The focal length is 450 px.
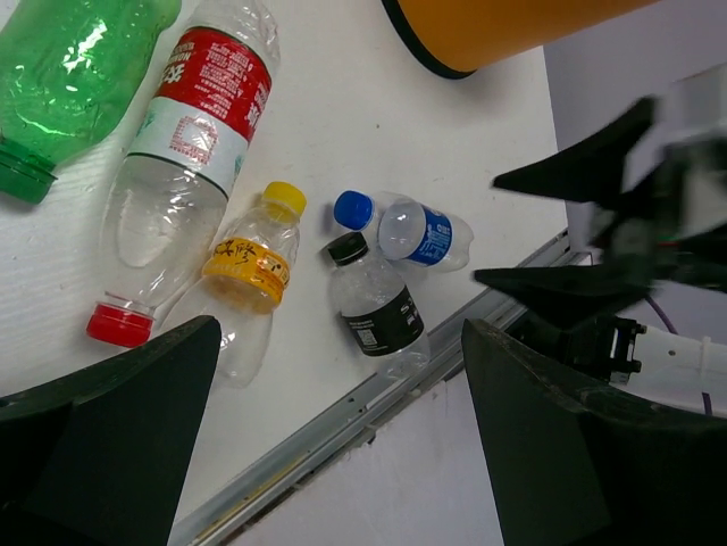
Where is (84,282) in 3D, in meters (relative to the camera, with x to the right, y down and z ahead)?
(-0.161, 0.003, 0.264)

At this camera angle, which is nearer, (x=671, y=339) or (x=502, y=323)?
(x=671, y=339)

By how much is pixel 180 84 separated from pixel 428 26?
29.1cm

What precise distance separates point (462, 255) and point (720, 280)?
0.689 ft

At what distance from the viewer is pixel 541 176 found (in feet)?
1.100

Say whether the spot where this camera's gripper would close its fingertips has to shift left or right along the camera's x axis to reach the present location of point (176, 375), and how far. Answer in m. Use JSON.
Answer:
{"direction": "left", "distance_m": 0.042}

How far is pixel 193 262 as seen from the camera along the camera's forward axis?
269 millimetres

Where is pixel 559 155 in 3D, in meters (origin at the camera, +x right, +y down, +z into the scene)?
(0.149, -0.089, 0.322)

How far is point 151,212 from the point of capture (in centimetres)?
24.4

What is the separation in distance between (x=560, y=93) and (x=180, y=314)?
74.0 cm

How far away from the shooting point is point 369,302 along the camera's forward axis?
0.371m

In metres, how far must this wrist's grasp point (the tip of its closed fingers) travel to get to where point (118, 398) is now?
0.074

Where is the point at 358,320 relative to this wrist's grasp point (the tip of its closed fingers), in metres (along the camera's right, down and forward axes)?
(0.008, 0.019, 0.228)

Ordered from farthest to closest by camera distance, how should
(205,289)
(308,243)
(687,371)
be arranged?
(687,371) → (308,243) → (205,289)

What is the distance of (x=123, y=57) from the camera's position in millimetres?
238

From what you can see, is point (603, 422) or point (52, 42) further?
point (52, 42)

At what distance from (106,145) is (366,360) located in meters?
0.279

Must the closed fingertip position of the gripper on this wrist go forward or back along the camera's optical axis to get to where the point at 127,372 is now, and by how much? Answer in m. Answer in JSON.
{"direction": "back", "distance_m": 0.055}

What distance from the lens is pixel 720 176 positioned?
0.215m

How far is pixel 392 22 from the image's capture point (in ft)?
1.475

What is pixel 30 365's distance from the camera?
24.7cm

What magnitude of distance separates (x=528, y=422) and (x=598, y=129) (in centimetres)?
79.0

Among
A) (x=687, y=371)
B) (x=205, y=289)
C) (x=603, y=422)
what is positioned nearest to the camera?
(x=603, y=422)

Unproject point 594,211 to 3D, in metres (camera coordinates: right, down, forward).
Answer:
(0.181, -0.050, 0.335)

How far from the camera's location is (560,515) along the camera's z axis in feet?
0.260

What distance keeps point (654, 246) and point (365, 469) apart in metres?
0.311

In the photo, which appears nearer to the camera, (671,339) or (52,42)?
(52,42)
